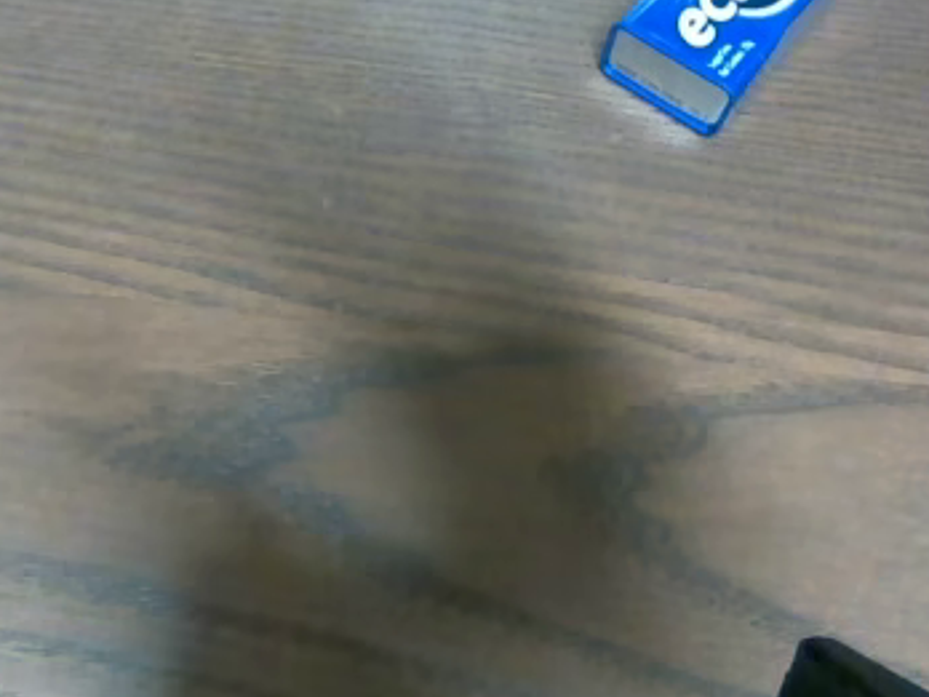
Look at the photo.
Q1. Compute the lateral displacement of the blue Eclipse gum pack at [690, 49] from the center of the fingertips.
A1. right by 8.3 centimetres

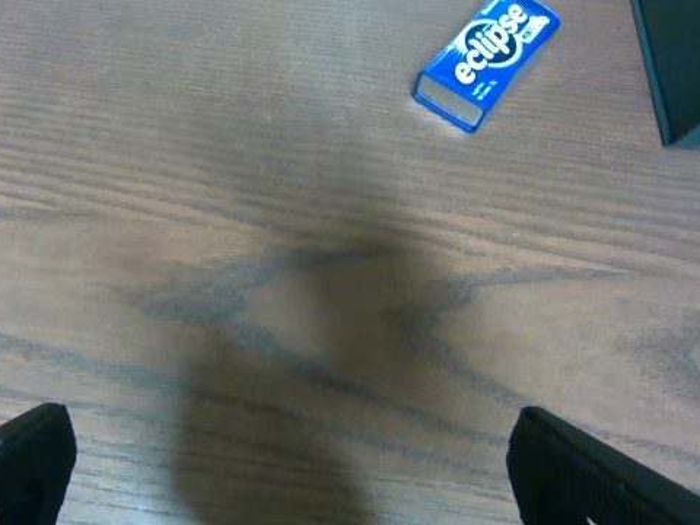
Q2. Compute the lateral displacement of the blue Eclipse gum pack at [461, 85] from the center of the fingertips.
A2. right by 8.3 centimetres

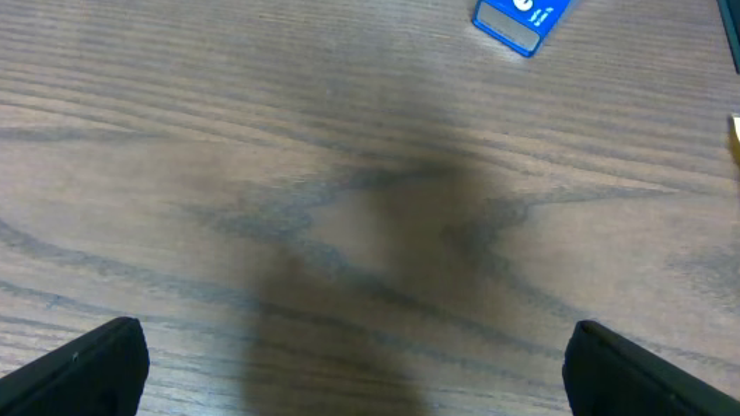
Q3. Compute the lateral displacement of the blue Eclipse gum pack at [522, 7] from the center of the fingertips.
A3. right by 8.5 centimetres

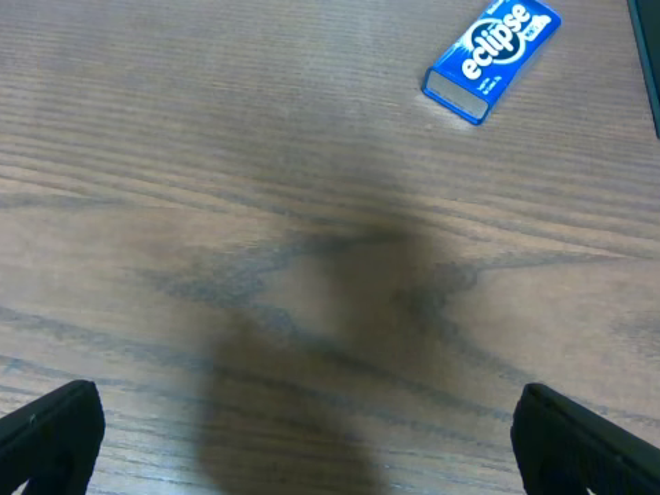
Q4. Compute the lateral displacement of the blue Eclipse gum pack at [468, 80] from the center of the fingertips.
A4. right by 8.3 centimetres

